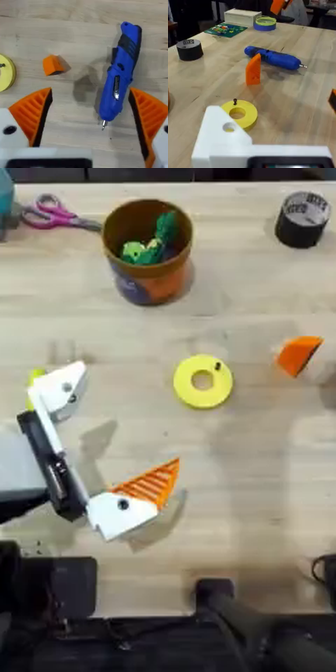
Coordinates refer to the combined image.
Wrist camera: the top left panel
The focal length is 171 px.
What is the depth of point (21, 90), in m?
0.400
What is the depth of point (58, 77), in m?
0.393
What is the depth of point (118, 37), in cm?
37.7
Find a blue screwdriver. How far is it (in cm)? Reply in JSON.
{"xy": [118, 74], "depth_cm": 34.3}
